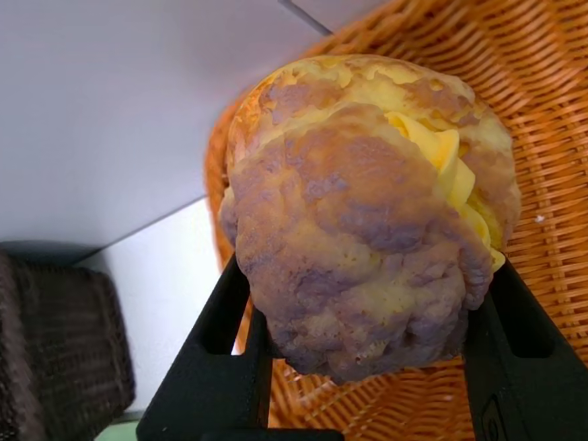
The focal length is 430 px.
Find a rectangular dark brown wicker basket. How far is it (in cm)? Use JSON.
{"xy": [16, 381], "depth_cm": 30.3}
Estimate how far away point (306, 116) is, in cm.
9.3
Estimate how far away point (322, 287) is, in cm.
8.4
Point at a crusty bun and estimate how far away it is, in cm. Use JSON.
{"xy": [368, 258], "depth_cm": 8.2}
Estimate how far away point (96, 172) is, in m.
0.274
